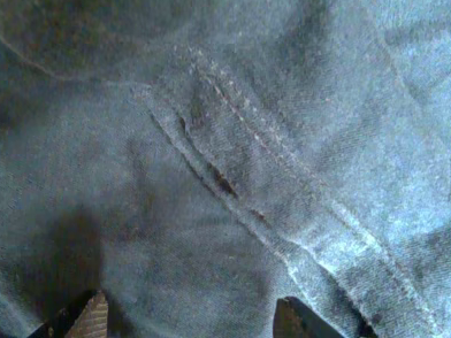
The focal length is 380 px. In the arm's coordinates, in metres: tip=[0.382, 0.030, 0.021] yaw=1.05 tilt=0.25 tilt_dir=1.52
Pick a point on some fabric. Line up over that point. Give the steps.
Fabric: pixel (208, 143)
Spot straight below the gripper: (173, 261)
Offset right in the image ~ 0.011 m
Offset up in the image ~ 0.037 m
Image right, in the arm's axes = (cos(yaw), sin(yaw)) = (cos(1.05), sin(1.05)) = (0.498, 0.867)
Image up, in the arm's axes = (-sin(yaw), cos(yaw)) = (-0.867, 0.498)
Move = offset right * image right + offset up * image up = 0.011 * (0.498, 0.867) + 0.037 * (-0.867, 0.498) = (-0.027, 0.028) m
Target = tip + move = (0.382, 0.030) + (-0.027, 0.028) = (0.355, 0.058) m
Distance to move = sqrt((-0.027)**2 + 0.028**2) = 0.039 m
Lined up before the move (within 0.02 m)? 0.039 >= 0.02, so no
